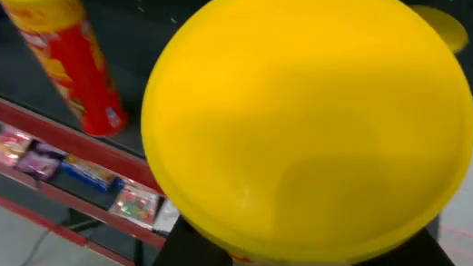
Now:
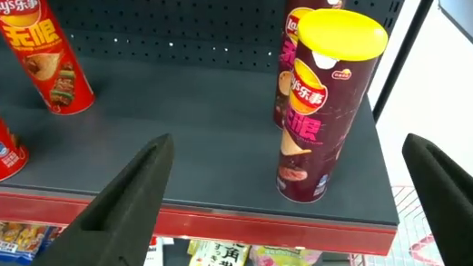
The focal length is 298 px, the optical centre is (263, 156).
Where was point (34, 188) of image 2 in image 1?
[127, 150]
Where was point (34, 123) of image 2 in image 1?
[136, 89]
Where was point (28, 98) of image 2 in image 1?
[135, 64]
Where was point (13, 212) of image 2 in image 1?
[108, 164]
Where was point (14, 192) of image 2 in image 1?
[112, 149]
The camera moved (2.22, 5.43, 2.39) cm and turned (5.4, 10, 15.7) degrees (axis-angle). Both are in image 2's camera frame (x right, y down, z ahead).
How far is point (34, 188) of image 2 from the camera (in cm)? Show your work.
Same point in image 1: (127, 150)
Lens distortion: small
Without the rotation = (127, 150) rotated by (-5.4, -10, -15.7) degrees = (65, 228)
Shift in y = 228 - 188 = 40 px
Pixels from centre = 228 - 156 = 72 px
Depth = (focal length * move down - pixels from centre * move ahead) / shift = (298 * 5.43 - 72 * 2.39) / 40 = (1618.14 - 172.08) / 40 = 1446.06 / 40 = 36.2 cm
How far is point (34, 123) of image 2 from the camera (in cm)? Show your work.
Same point in image 1: (136, 89)
Lens distortion: small
Without the rotation = (136, 89) rotated by (-5.4, -10, -15.7) degrees = (60, 160)
Shift in y = 160 - 123 = 37 px
Pixels from centre = 160 - 156 = 4 px
Depth = (focal length * move down - pixels from centre * move ahead) / shift = (298 * 5.43 - 4 * 2.39) / 37 = (1618.14 - 9.56) / 37 = 1608.58 / 37 = 43.5 cm
